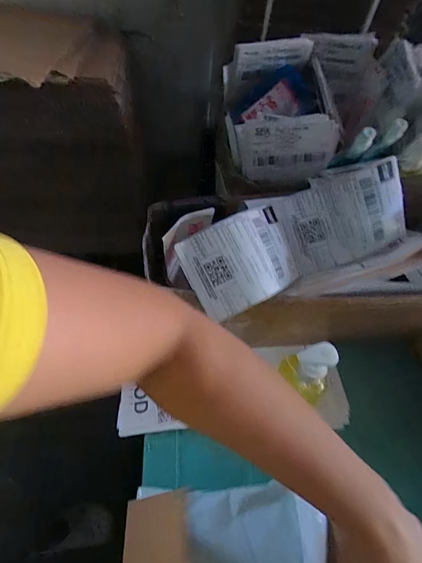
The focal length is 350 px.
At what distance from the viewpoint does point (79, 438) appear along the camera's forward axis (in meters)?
1.10

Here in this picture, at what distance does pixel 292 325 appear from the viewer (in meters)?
0.46

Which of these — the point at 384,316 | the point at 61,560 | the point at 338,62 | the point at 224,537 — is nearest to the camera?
the point at 224,537

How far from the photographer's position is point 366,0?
0.53 meters

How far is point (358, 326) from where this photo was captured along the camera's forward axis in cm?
47.1

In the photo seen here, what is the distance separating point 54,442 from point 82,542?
0.983ft

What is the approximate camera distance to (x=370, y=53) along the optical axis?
0.49 metres

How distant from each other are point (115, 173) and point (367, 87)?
42.2 cm

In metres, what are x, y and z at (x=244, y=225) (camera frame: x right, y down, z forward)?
(0.039, -0.065, 0.408)

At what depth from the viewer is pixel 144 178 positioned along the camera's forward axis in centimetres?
63.1

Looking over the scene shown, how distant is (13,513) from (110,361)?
43.3cm

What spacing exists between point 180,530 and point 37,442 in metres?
0.92

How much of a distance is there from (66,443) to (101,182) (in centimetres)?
84.9

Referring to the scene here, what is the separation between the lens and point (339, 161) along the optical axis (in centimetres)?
46.8

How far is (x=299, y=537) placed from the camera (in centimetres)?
33.1

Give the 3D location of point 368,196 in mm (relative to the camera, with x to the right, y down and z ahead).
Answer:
(186, -100, 416)

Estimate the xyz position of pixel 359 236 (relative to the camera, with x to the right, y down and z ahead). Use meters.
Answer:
(0.181, -0.055, 0.429)

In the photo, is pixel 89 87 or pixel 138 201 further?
pixel 138 201

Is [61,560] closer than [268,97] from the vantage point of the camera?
No

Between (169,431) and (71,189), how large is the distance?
45.0 centimetres

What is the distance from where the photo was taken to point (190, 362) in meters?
0.23

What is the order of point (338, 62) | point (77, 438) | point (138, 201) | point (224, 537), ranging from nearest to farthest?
point (224, 537) → point (338, 62) → point (138, 201) → point (77, 438)

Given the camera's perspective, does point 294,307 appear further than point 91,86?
No
